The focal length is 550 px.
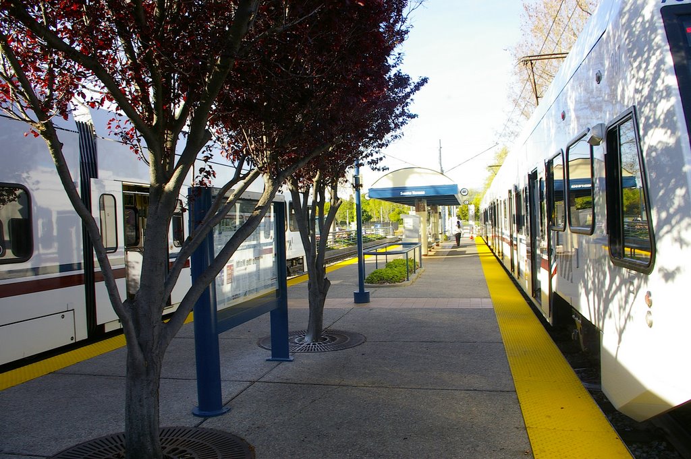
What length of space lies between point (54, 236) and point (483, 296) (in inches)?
301

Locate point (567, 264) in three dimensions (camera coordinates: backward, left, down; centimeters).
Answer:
(-568, -228, 36)

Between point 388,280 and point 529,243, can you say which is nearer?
point 529,243

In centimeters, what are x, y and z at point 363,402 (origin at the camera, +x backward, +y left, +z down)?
(-498, -16, 156)

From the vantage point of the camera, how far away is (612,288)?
3.98m

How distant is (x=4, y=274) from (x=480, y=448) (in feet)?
16.9

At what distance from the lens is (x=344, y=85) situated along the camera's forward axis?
495cm

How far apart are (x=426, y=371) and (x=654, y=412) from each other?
2775 millimetres

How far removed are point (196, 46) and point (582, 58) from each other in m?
3.28

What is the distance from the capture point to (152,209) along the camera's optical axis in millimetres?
3707

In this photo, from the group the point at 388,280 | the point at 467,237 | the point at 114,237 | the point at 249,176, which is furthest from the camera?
the point at 467,237

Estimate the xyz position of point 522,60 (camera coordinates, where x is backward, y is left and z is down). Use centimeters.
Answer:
(-1215, -388, -370)

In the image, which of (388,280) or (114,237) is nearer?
(114,237)

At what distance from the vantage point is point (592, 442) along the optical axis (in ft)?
12.9

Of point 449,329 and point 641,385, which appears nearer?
point 641,385

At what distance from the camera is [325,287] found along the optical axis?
7.54m

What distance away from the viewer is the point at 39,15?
148 inches

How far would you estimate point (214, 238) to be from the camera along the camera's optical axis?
5133 millimetres

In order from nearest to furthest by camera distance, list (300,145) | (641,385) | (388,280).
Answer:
(641,385), (300,145), (388,280)

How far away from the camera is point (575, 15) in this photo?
23.4 metres

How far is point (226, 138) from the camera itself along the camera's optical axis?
611 centimetres

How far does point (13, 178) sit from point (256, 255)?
285 cm

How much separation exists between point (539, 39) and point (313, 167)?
22779 mm
